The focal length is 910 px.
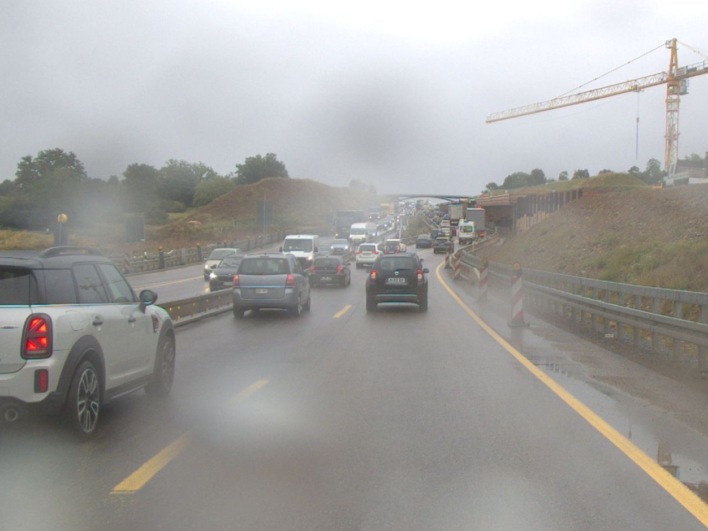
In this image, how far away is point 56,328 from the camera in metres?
7.25

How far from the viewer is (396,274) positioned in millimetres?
25765

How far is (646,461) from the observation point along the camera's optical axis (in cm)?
697

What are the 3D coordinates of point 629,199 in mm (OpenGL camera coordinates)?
(17273, 3932, -56240)

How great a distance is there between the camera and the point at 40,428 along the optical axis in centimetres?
684

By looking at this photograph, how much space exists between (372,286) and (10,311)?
19207 millimetres

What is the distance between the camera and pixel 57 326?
730 centimetres

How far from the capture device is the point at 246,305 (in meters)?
23.4

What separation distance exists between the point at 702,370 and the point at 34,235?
10.3m

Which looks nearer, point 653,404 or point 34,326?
point 34,326

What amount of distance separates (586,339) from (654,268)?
17140 mm

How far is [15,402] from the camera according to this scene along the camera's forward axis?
6.82 meters

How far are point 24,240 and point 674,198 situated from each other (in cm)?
4414

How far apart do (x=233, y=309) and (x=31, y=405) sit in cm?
1690

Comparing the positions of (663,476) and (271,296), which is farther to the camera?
(271,296)

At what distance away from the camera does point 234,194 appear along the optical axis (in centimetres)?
2353

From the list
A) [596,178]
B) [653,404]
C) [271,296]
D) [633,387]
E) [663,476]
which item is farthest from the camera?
[271,296]

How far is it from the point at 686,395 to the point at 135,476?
680 cm

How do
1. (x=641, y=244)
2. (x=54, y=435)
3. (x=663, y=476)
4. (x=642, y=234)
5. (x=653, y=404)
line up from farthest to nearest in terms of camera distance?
(x=642, y=234) > (x=641, y=244) > (x=653, y=404) > (x=54, y=435) > (x=663, y=476)

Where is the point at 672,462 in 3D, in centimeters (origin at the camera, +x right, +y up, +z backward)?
(250, -148, -702)

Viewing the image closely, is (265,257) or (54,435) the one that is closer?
(54,435)

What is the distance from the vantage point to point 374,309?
25.9 m

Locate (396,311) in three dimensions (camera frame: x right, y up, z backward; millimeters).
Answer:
(1209, -1262, -26113)
